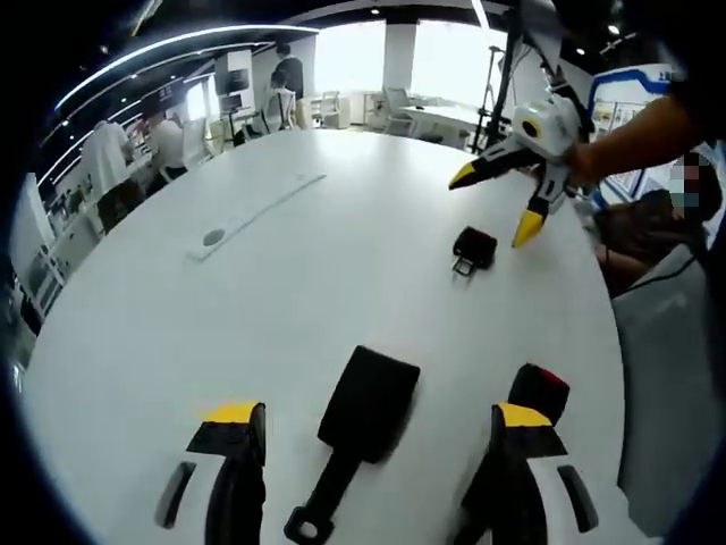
**In terms of distance to the camera, which is greater: pixel (387, 483) or pixel (522, 369)?**
Farther: pixel (522, 369)

**Which is at less depth: pixel (283, 164) or pixel (251, 378)?**
It looks like pixel (251, 378) is nearer.

**Looking at this photo, is pixel (542, 167) farther from the camera than pixel (362, 112)?**
no

**What's the 3D distance pixel (522, 369) to pixel (251, 378) (centimeters)? Roughly is fine.**
It comes to 23 cm.

**depth of pixel (245, 298)
Give it in centimeters. Roughly is fine.**
23 cm or so.

**How far apart, point to point, are pixel (245, 298) and pixel (283, 164) (centimeters)? Roughly is fine.**
I get 46 cm.

